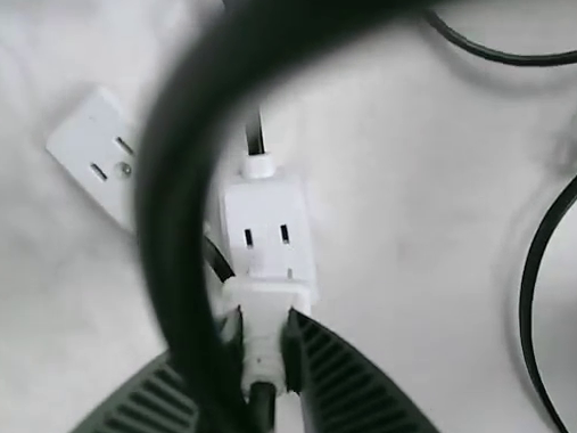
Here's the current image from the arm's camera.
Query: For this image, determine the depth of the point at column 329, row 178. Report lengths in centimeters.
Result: 18.6 centimetres from the camera.
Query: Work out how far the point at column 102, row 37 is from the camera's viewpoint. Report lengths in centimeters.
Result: About 17.4 centimetres from the camera.
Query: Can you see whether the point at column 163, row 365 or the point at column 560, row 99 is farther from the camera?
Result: The point at column 560, row 99, I'd say.
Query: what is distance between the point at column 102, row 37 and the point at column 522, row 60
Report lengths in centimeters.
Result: Approximately 13.8 centimetres.
